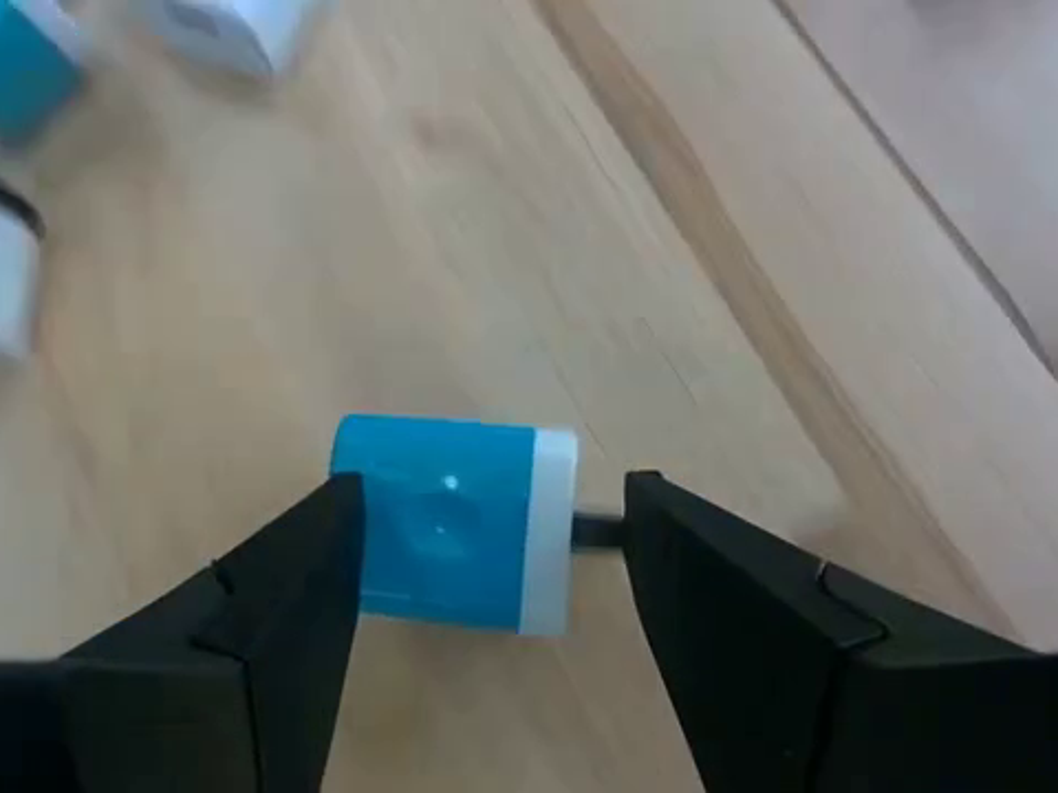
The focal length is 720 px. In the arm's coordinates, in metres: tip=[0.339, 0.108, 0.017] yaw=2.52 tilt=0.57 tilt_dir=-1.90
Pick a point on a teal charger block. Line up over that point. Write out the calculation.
Teal charger block: pixel (450, 525)
Spot straight below the gripper: (511, 515)
Error right in the image ≈ -0.009 m
Error up in the image ≈ -0.001 m
Image right, in the arm's axes = (cos(yaw), sin(yaw)) = (cos(2.52), sin(2.52)) = (-0.813, 0.582)
Image up, in the arm's axes = (-sin(yaw), cos(yaw)) = (-0.582, -0.813)
Move = error right × image right + error up × image up = -0.009 × (-0.813, 0.582) + (-0.001) × (-0.582, -0.813) = (0.008, -0.004) m
New position = tip + move = (0.339, 0.108) + (0.008, -0.004) = (0.347, 0.104) m
Length of the move = √(0.008² + (-0.004)²) = 0.009 m
Lined up before moving (within 0.02 m)? 0.009 < 0.02, so yes
